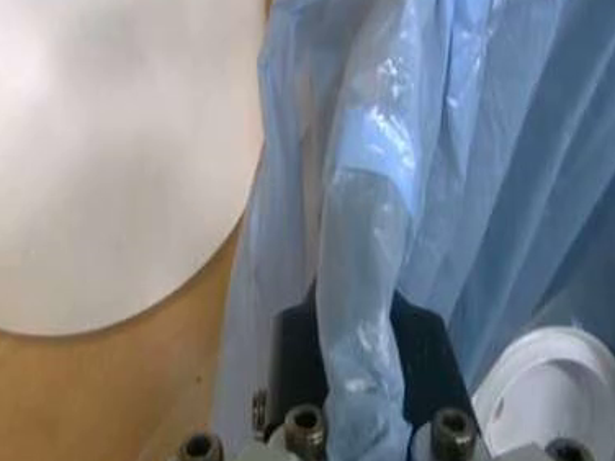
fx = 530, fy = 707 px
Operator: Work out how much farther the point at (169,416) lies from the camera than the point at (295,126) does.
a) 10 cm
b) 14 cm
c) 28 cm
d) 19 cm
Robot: c) 28 cm
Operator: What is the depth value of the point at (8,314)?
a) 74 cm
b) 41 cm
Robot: b) 41 cm
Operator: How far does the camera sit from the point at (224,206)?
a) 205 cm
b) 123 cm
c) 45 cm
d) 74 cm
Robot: c) 45 cm
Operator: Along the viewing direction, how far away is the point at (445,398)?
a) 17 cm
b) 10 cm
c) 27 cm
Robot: b) 10 cm
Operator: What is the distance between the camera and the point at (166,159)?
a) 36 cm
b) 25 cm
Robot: a) 36 cm
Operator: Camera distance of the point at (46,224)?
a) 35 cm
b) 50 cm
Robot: a) 35 cm
